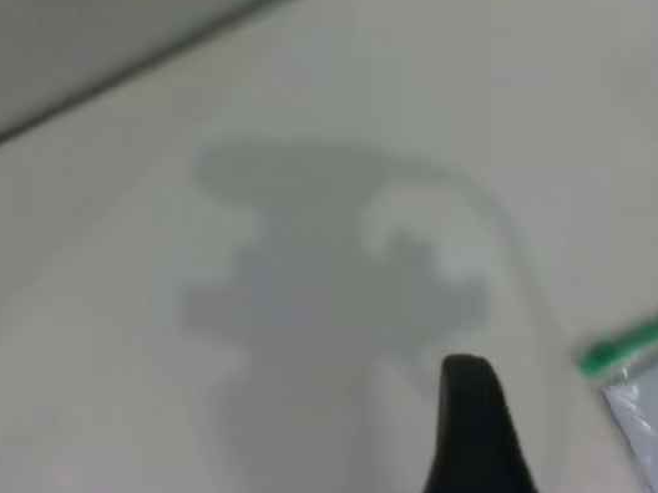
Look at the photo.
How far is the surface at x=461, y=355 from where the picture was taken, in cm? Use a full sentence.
From the lens, the surface at x=461, y=355 is about 41.3 cm away.
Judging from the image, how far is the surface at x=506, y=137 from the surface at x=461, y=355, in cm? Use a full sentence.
Going straight from the surface at x=506, y=137 to the surface at x=461, y=355 covers 12.1 cm.
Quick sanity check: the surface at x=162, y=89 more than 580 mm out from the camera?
No
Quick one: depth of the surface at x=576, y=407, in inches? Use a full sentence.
The distance from the camera to the surface at x=576, y=407 is 16.4 in.
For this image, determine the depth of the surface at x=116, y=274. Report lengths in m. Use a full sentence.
The surface at x=116, y=274 is at a depth of 0.427 m.
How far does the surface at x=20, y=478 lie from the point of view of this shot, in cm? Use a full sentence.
The estimated depth of the surface at x=20, y=478 from the camera is 43.3 cm.
